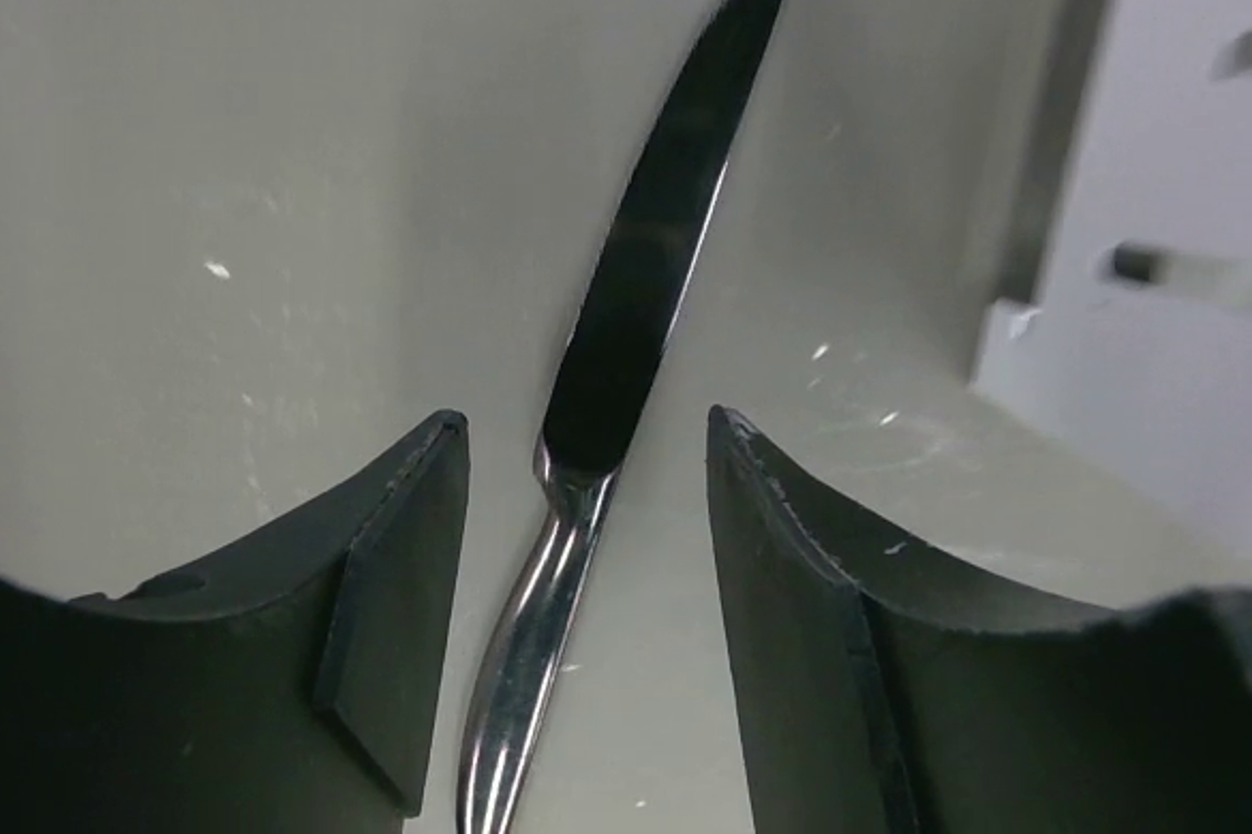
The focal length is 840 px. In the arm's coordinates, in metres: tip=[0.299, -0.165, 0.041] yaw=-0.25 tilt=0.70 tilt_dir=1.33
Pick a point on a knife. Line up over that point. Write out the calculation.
Knife: at (645, 266)
Where the gripper would land: (586, 387)
Offset right in the image ≈ 0.013 m
Offset up in the image ≈ 0.026 m
Image right, in the arm's axes = (cos(yaw), sin(yaw)) = (cos(-0.25), sin(-0.25)) = (0.969, -0.247)
Image up, in the arm's axes = (-sin(yaw), cos(yaw)) = (0.247, 0.969)
Move = offset right · image right + offset up · image up = 0.013 · (0.969, -0.247) + 0.026 · (0.247, 0.969) = (0.019, 0.022) m
Goal = tip + move = (0.299, -0.165) + (0.019, 0.022) = (0.318, -0.143) m
Length of the move = √(0.019² + 0.022²) = 0.029 m
Lined up already (within 0.02 m)? 0.029 ≥ 0.02, so no
